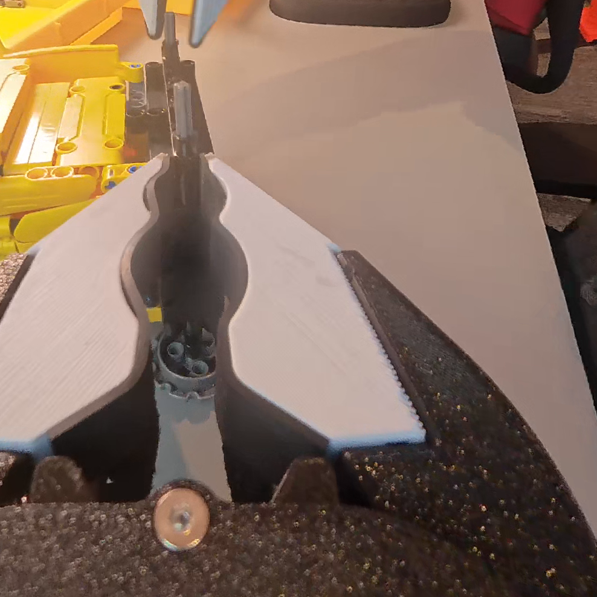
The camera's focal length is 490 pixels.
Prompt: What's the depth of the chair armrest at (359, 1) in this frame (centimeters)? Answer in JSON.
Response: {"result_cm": 46.7}

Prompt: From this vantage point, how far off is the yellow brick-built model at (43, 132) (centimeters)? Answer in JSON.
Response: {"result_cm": 15.2}

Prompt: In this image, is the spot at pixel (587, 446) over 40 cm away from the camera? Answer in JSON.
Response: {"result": false}

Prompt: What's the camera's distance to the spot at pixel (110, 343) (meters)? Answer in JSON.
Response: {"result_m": 0.075}

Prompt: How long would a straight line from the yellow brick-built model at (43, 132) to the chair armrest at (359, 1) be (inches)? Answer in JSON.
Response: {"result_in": 16.7}

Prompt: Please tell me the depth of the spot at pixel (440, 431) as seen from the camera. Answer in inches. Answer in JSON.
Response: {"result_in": 2.9}

